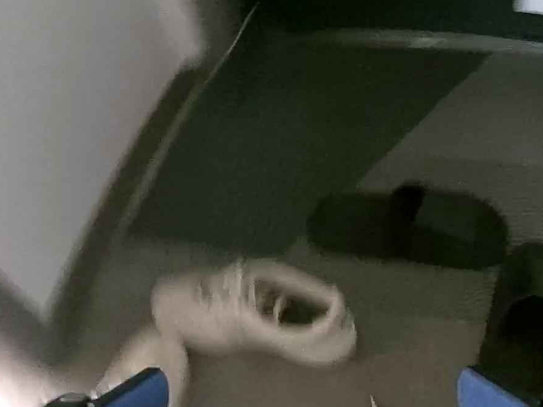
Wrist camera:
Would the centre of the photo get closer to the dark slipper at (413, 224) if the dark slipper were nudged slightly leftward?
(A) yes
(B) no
A
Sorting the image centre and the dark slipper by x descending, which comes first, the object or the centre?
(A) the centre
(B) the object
B
